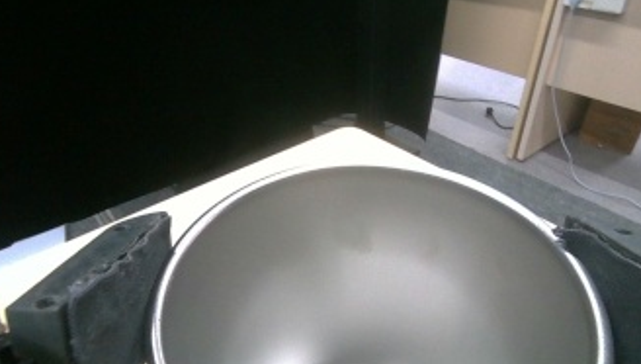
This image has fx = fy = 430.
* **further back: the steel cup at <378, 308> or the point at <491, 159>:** The point at <491, 159>
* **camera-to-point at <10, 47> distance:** 63.5 centimetres
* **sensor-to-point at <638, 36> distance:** 127.4 centimetres
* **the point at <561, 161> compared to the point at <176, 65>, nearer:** The point at <176, 65>
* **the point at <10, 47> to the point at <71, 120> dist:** 13.7 centimetres
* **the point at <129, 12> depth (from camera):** 72.6 centimetres
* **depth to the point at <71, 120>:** 73.0 centimetres
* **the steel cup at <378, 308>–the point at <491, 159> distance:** 176.4 centimetres
